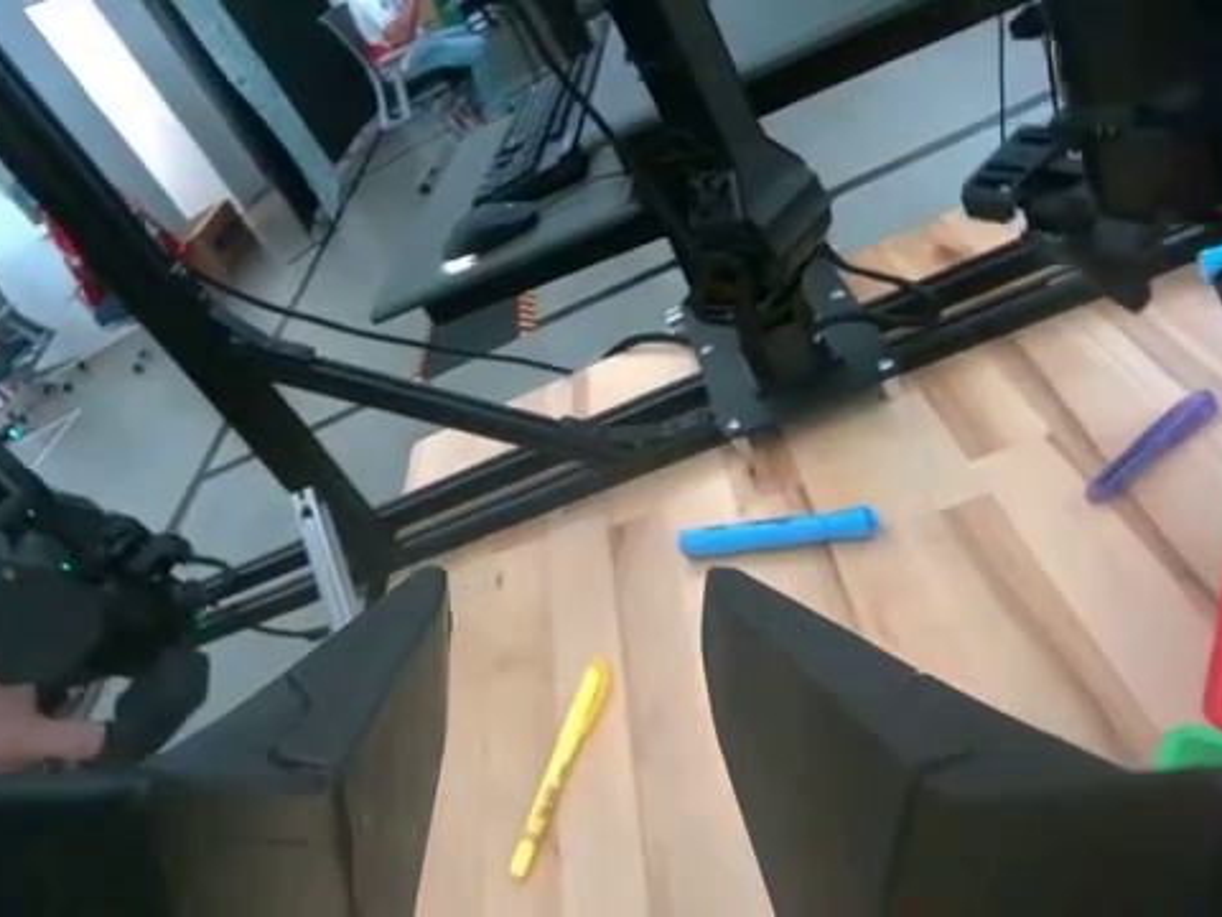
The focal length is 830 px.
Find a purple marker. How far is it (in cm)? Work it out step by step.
Position in the image: (1192, 411)
Edge pixels: (1087, 497), (1212, 396)
Size in pixels = √((1212 − 1087)² + (497 − 396)²) = 161 px
Actual size ≈ 8.7 cm
Distance = focal length × actual size / size in pixels = 830 × 8.7 / 161 = 44.9 cm
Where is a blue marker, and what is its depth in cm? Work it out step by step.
Position in the image: (854, 523)
Edge pixels: (681, 547), (875, 521)
Size in pixels = √((875 − 681)² + (547 − 521)²) = 196 px
Actual size ≈ 11.9 cm
Distance = focal length × actual size / size in pixels = 830 × 11.9 / 196 = 50.4 cm
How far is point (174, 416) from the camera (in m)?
4.154
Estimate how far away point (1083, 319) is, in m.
0.529
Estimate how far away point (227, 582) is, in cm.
78.6
